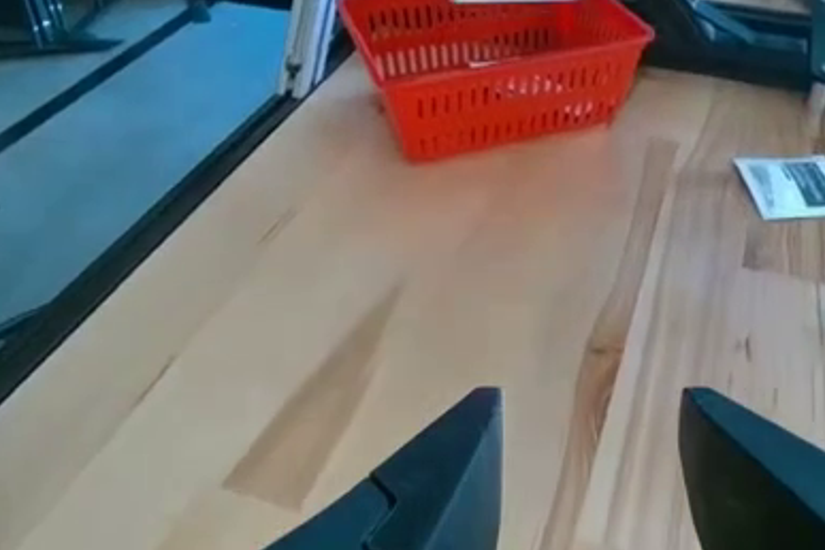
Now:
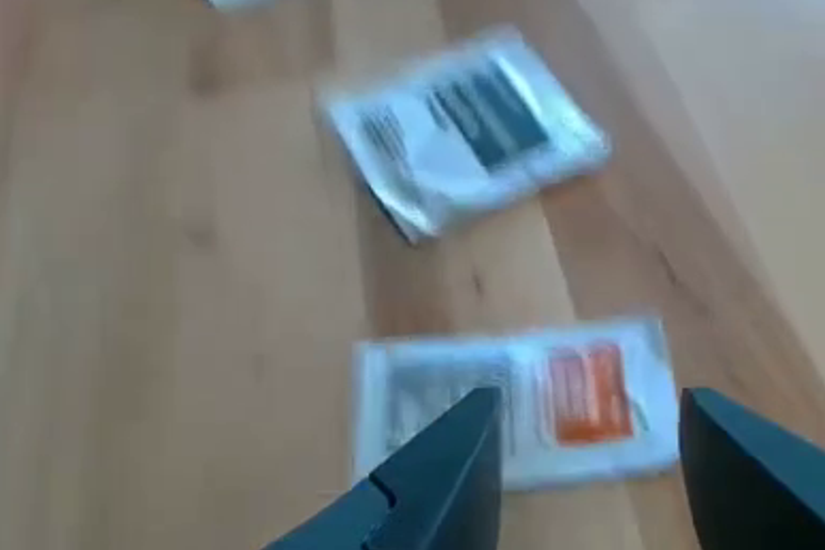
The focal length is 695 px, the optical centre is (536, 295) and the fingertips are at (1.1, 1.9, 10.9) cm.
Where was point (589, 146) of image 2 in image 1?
out of view
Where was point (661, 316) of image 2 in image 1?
out of view
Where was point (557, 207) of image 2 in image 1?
out of view
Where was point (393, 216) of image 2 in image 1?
out of view
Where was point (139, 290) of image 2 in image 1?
[708, 362]
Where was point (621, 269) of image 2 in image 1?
out of view
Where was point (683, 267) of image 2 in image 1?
out of view
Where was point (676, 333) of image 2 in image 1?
out of view
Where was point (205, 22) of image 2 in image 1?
[756, 224]
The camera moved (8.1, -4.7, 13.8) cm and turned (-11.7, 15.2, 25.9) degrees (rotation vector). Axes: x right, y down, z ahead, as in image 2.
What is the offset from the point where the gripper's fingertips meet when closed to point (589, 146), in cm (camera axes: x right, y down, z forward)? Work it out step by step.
Same point in image 1: out of view, so can't triangulate
Depth ≈ 17.7 cm
Right of the camera = (x - centre x) × depth / focal length = (589 - 536) × 17.7 / 695 = 1.3 cm
Down from the camera = (y - centre y) × depth / focal length = (146 - 295) × 17.7 / 695 = -3.8 cm
From the fingertips = (right, down, depth) - fingertips = (1.3, -3.8, 17.7) - (1.1, 1.9, 10.9) = (0.2, -5.7, 6.8) cm
Would the fingertips close on that exact spot? no
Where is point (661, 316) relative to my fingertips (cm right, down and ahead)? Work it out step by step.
Same point in image 1: out of view, so can't triangulate
Depth ≈ 15.0 cm
Right of the camera = (x - centre x) × depth / focal length = (661 - 536) × 15.0 / 695 = 2.7 cm
Down from the camera = (y - centre y) × depth / focal length = (316 - 295) × 15.0 / 695 = 0.5 cm
From the fingertips = (right, down, depth) - fingertips = (2.7, 0.5, 15.0) - (1.1, 1.9, 10.9) = (1.6, -1.4, 4.1) cm
Would the fingertips close on that exact spot? no
